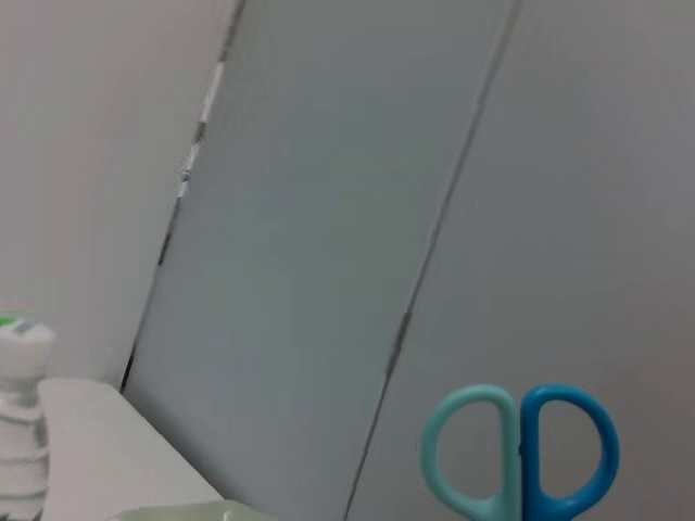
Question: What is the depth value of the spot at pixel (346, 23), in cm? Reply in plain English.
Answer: From the lens, the spot at pixel (346, 23) is about 58.6 cm away.

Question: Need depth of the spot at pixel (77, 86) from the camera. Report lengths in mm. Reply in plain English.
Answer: Along the camera's viewing axis, the spot at pixel (77, 86) is 666 mm out.

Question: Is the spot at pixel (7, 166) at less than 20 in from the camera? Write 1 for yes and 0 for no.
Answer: 0

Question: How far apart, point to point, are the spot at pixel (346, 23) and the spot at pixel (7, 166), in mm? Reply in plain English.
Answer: Going straight from the spot at pixel (346, 23) to the spot at pixel (7, 166) covers 358 mm.

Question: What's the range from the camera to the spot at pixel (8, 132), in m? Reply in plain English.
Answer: The spot at pixel (8, 132) appears at a camera distance of 0.641 m.

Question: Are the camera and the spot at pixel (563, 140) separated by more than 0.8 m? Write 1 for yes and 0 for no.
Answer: 0

